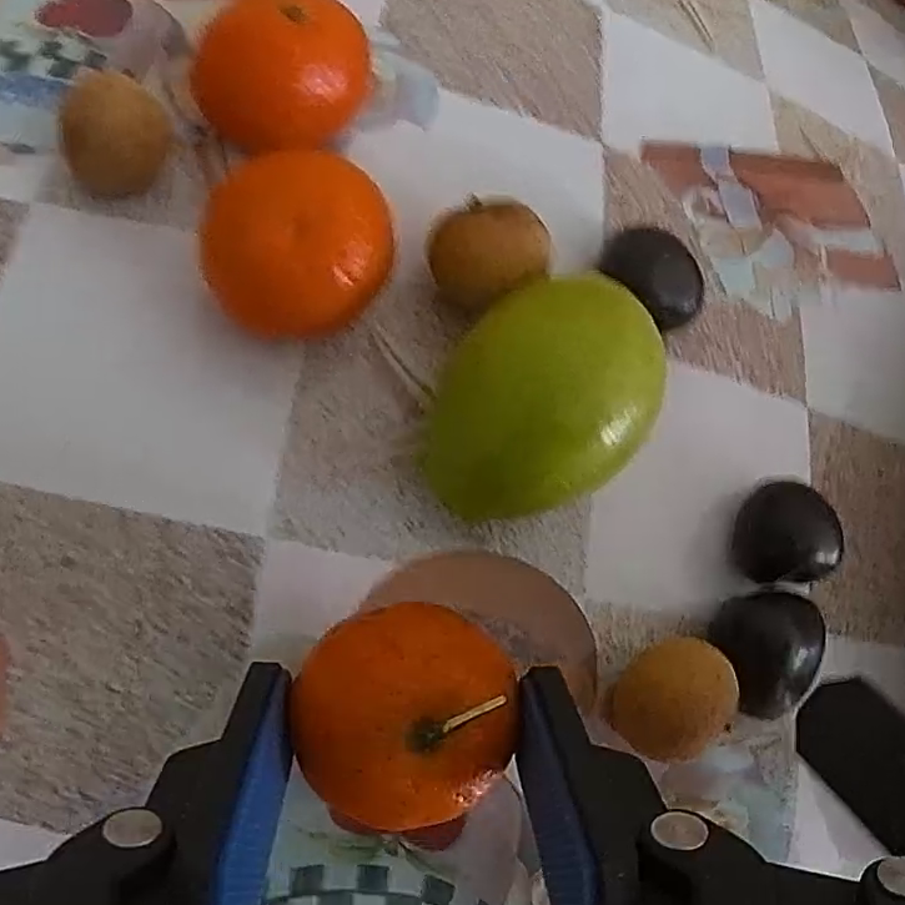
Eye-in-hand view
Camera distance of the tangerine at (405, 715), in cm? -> About 10.8 cm.
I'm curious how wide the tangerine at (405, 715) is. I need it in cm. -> Maybe 3.5 cm.
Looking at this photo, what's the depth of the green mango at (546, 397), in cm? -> Looks like 12.9 cm.
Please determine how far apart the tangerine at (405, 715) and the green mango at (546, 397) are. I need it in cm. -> About 5.8 cm apart.
